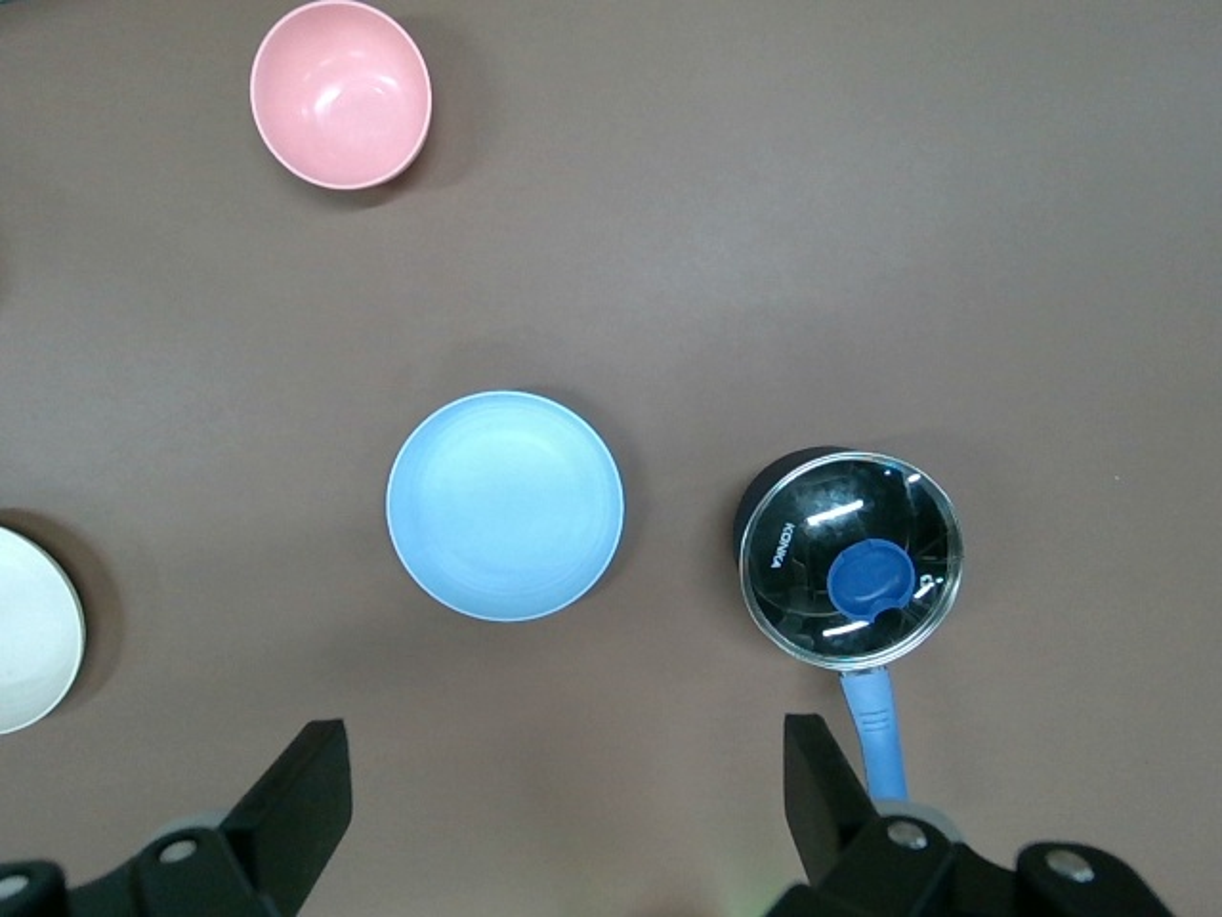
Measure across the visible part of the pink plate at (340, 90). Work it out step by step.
Physical span: about 13.4 cm
Edge pixels: (251, 94), (430, 94)
Apparent span = 430 - 251 = 179 px
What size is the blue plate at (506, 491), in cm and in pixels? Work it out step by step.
Physical span: about 19.9 cm
Edge pixels: (388, 506), (623, 506)
Apparent span = 623 - 388 = 235 px
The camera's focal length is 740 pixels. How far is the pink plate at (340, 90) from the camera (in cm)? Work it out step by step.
Distance = focal length * physical span / apparent span = 740 * 13.4 / 179 = 55.4 cm
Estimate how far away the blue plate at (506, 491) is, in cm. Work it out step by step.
Distance = focal length * physical span / apparent span = 740 * 19.9 / 235 = 62.7 cm
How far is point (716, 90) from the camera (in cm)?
58.9
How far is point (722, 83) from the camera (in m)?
0.59
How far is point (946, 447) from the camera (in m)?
0.63
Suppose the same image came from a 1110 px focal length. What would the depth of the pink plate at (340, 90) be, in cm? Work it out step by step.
Distance = focal length * physical span / apparent span = 1110 * 13.4 / 179 = 83.1 cm
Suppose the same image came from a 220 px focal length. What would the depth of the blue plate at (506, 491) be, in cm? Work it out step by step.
Distance = focal length * physical span / apparent span = 220 * 19.9 / 235 = 18.6 cm
